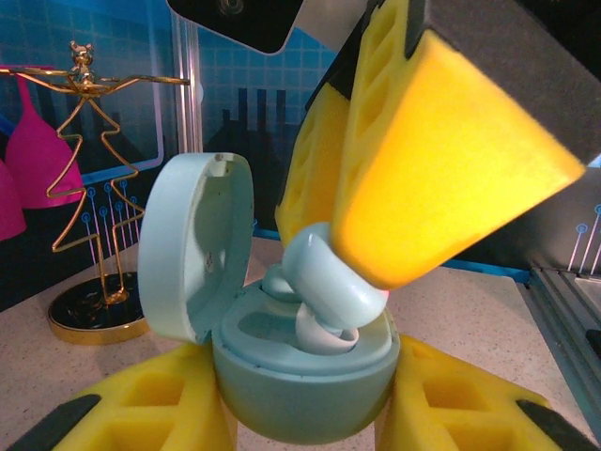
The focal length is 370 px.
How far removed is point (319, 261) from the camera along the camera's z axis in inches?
2.43

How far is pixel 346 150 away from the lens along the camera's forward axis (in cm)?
6.9

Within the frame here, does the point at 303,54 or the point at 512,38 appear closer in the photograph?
the point at 512,38

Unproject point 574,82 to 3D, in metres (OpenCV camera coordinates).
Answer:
(0.048, -0.025, 0.064)

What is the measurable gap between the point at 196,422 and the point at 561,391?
1.544ft

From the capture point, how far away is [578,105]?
0.200 feet

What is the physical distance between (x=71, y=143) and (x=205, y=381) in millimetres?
606

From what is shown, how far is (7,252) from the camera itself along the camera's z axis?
0.489m

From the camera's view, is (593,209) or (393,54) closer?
(393,54)

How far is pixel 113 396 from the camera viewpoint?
0.066 meters

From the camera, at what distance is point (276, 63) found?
0.721m

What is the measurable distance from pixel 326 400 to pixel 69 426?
0.143 ft

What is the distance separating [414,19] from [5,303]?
62.0 centimetres

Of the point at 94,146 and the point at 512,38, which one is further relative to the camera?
the point at 94,146

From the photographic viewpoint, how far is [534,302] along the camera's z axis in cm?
59.7

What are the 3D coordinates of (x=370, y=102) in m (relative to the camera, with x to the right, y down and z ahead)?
(0.013, -0.023, 0.068)

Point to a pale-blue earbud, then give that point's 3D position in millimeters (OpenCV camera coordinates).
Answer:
[324,294], at (4, 12, 63)

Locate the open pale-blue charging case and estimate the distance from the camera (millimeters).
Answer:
(283,409), 70 millimeters

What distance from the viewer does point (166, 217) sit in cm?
7.1
